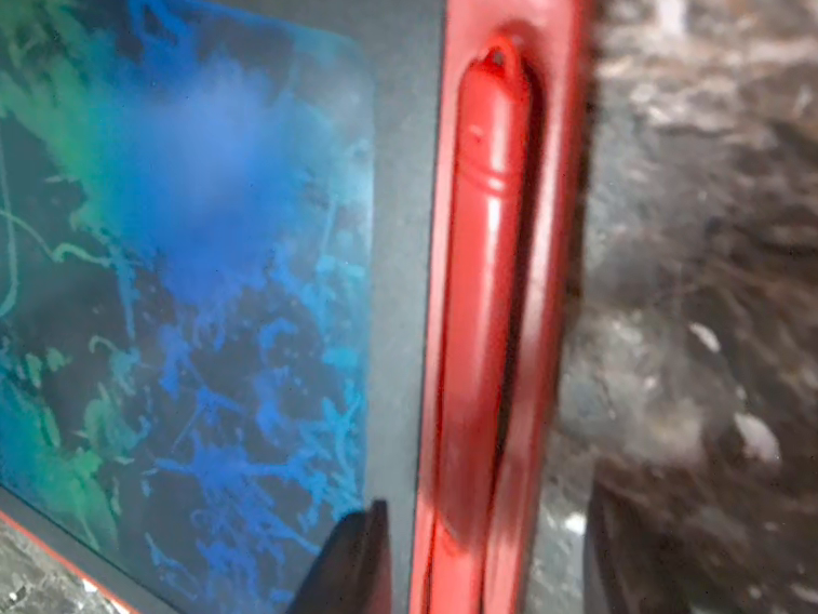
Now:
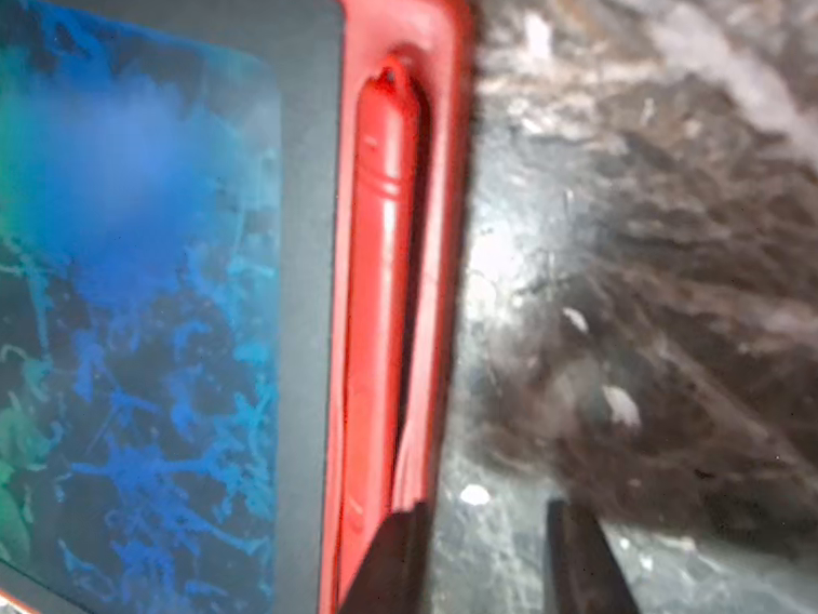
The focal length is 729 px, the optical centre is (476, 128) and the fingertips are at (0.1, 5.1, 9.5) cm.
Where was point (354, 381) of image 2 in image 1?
[450, 393]
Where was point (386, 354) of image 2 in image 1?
[485, 365]
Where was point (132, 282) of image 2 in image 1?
[217, 278]
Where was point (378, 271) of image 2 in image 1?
[479, 275]
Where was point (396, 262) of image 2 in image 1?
[499, 265]
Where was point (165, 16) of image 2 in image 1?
out of view
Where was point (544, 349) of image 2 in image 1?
[665, 369]
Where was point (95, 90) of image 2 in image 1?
[182, 75]
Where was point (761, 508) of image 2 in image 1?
out of view
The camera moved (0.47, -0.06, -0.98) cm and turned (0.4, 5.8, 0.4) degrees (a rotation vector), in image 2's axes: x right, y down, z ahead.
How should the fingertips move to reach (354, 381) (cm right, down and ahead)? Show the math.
In image 1: (450, 393)
Lens distortion: small
Without the rotation = (450, 393) rotated by (-0.4, -5.8, -0.4) degrees = (377, 402)
Parallax in x = 377 − 354 = 23 px
Pixels from centre = 377 − 476 = -99 px
Depth = (focal length × move right − pixels from centre × move ahead) ÷ parallax = (729 × 0.47 − (-99) × (-0.98)) ÷ 23 = (342.63 − 97.02) ÷ 23 = 245.61 ÷ 23 = 10.7 cm
Right of the camera ≈ -1.8 cm
Down from the camera ≈ 3.5 cm
Offset = (right, down, depth) − fingertips = (-1.8, 3.5, 10.7) − (0.1, 5.1, 9.5) = (-1.9, -1.6, 1.2) cm
Would closing now pinch that exact spot? no
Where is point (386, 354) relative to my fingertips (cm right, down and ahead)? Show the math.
In image 1: (485, 365)
Lens distortion: small
Without the rotation = (485, 365) rotated by (-0.4, -5.8, -0.4) degrees = (413, 372)
Parallax in x = 413 − 386 = 27 px
Pixels from centre = 413 − 476 = -63 px
Depth = (focal length × move right − pixels from centre × move ahead) ÷ parallax = (729 × 0.47 − (-63) × (-0.98)) ÷ 27 = (342.63 − 61.74) ÷ 27 = 280.89 ÷ 27 = 10.4 cm
Right of the camera ≈ -1.3 cm
Down from the camera ≈ 3.0 cm
Offset = (right, down, depth) − fingertips = (-1.3, 3.0, 10.4) − (0.1, 5.1, 9.5) = (-1.4, -2.1, 0.9) cm
Would closing now pinch that exact spot? no
